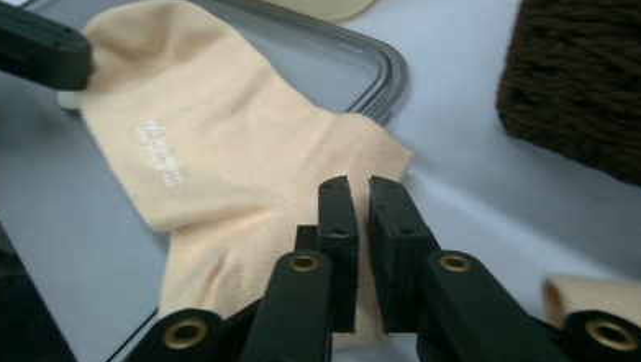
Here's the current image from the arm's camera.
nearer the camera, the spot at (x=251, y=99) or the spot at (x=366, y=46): spot at (x=251, y=99)
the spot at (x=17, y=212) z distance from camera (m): 0.159
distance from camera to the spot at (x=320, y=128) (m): 0.127
